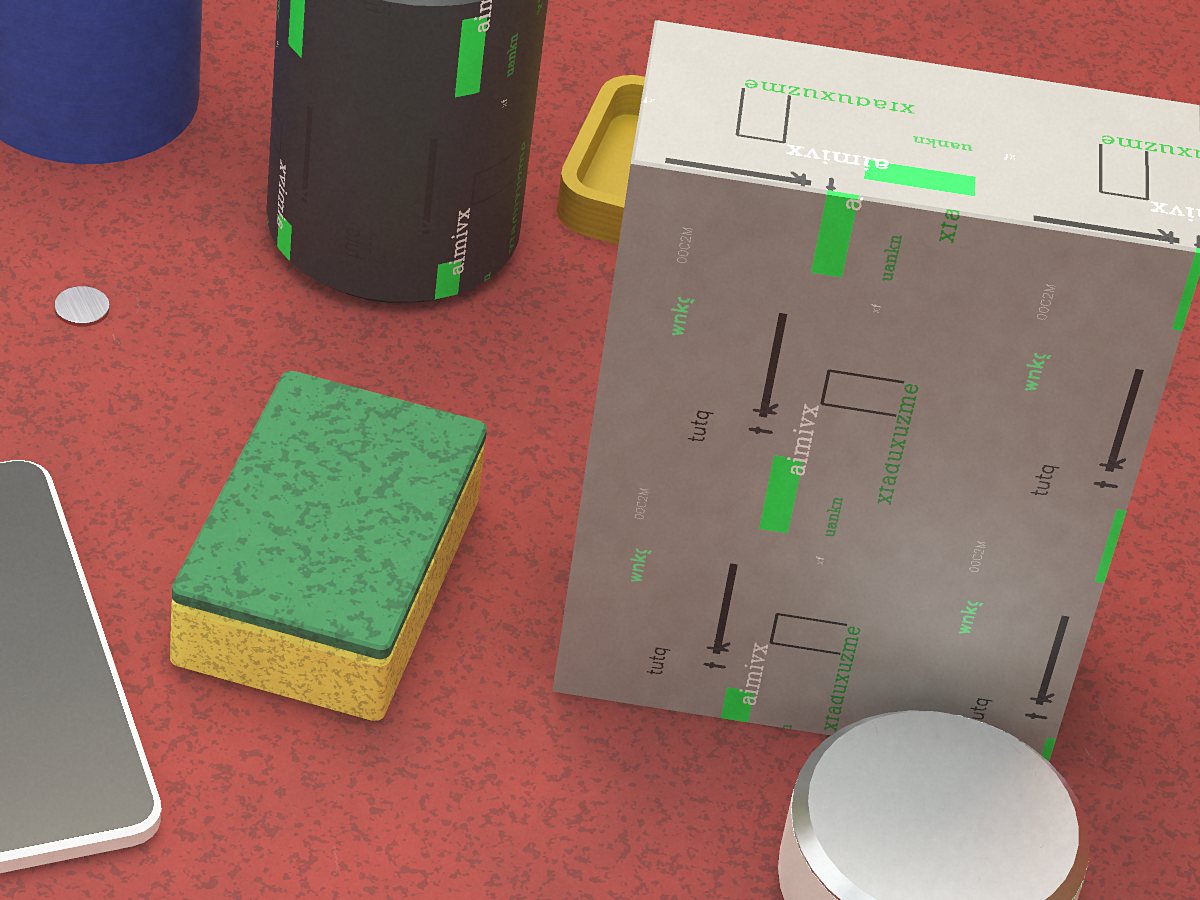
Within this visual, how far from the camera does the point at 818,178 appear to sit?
0.857 meters

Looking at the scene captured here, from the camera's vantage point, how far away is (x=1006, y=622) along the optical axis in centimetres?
95.3

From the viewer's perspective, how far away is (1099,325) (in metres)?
0.873

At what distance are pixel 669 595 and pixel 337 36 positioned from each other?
0.214 meters

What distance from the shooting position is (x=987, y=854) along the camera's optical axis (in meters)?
0.922

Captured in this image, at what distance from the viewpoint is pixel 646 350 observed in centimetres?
89.7

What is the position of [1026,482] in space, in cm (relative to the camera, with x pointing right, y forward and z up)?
(11.8, 91.4, -0.9)

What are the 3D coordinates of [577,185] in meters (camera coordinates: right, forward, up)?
(-0.008, 1.143, 0.091)

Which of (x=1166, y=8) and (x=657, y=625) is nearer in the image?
(x=657, y=625)

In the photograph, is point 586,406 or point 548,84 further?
point 548,84

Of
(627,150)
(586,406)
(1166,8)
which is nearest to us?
(586,406)

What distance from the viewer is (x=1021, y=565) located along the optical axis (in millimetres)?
936

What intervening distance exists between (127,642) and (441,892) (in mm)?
130

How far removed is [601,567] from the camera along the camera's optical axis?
95.6cm

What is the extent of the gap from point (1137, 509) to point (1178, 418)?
50 mm

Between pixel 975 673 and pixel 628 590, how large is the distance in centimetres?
10.5

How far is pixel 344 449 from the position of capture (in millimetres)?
1012
